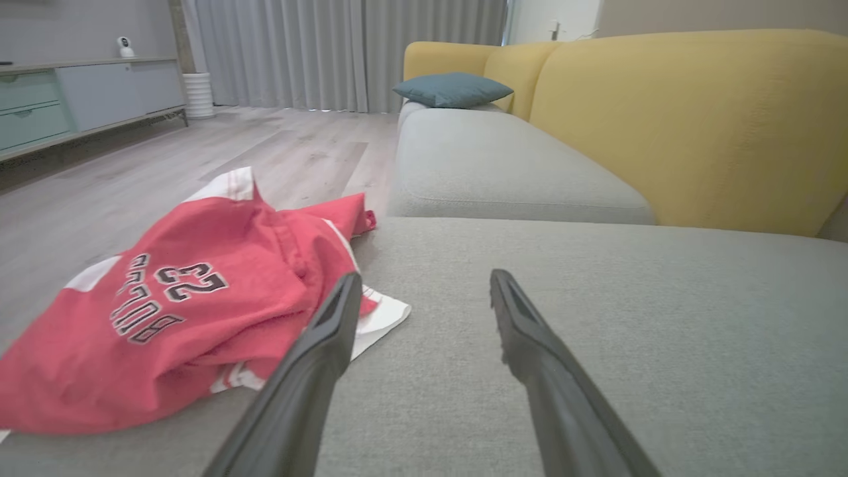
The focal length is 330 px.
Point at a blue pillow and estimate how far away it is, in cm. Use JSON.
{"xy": [452, 90], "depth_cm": 158.1}
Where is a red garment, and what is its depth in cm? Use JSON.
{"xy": [187, 312], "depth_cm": 18.6}
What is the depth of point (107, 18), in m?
2.06
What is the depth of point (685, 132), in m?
0.65
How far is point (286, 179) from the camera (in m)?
1.60
